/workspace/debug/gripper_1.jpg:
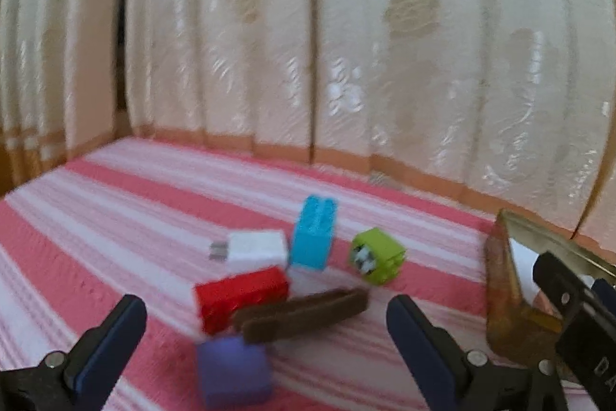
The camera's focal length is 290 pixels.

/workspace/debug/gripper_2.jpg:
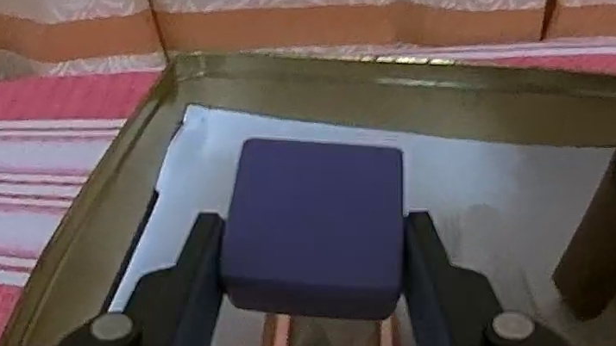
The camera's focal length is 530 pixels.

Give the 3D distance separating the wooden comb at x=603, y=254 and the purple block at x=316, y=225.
10.5 centimeters
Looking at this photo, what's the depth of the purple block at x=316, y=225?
11.1 centimeters
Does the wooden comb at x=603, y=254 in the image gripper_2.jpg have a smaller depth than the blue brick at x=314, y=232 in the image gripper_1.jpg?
Yes
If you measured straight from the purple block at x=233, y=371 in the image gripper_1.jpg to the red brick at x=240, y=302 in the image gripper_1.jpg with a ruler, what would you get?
4.7 centimeters
